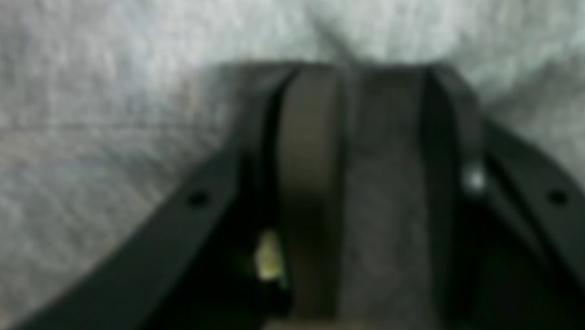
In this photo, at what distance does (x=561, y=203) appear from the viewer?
0.254 ft

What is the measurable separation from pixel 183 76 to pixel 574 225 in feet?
0.235

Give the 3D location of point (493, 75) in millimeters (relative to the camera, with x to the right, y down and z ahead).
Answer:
(35, -15, 97)

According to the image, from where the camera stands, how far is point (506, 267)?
80 millimetres

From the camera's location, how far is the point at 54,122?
116 mm

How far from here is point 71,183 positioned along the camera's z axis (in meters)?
0.117

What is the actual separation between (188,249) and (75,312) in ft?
0.048

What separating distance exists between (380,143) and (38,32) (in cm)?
6.7

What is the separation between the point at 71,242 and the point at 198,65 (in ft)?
0.136

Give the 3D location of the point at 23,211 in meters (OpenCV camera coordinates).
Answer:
(-0.049, 0.008, 0.119)

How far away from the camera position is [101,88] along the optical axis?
11.3 cm

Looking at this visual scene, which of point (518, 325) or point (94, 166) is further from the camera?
point (94, 166)

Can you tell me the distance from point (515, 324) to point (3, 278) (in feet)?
0.312

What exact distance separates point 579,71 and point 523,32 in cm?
1.2

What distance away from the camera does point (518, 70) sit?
0.095 metres

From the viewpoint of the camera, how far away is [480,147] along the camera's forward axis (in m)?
0.084

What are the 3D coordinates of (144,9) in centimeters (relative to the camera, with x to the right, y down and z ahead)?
(-2.6, -2.8, 11.1)

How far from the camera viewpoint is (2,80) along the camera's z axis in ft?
0.386

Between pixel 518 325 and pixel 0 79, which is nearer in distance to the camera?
pixel 518 325

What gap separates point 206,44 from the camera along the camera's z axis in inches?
4.28
